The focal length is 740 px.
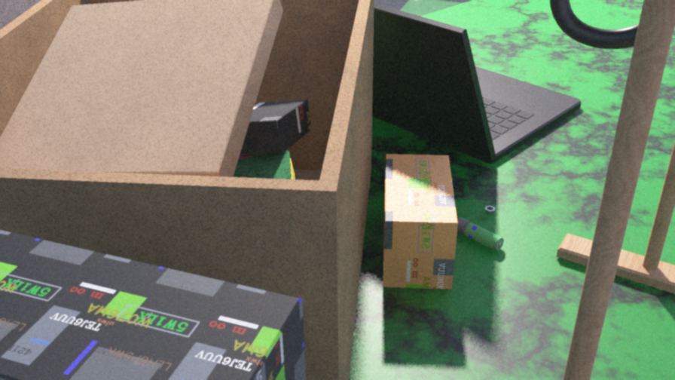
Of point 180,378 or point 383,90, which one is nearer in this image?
point 180,378

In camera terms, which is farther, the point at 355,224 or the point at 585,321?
the point at 355,224

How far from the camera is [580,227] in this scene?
2.435 ft

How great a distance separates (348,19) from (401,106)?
0.177 metres

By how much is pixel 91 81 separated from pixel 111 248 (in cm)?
18.8

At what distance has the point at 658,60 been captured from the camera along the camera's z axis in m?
0.286

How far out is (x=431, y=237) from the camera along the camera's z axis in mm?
632

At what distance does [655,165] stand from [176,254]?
626 mm

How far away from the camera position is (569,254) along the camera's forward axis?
69.0 cm

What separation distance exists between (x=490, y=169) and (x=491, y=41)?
41.2cm

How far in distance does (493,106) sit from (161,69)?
52.2 cm

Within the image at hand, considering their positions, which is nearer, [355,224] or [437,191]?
[355,224]

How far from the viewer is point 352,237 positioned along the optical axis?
54.1 centimetres

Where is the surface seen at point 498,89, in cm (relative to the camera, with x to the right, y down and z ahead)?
(21.8, -13.6, 100.0)

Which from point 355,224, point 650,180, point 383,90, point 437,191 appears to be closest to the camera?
point 355,224

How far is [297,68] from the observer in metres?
0.775

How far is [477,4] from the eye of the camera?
4.429 feet

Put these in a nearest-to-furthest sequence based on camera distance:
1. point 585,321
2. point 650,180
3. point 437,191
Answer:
1. point 585,321
2. point 437,191
3. point 650,180

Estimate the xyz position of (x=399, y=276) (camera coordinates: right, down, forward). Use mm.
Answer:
(55, 77, 657)

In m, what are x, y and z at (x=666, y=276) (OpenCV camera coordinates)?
(0.292, 0.077, 0.656)

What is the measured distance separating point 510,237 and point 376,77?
0.867 feet

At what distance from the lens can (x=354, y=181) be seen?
0.541 meters

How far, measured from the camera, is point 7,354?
0.215m
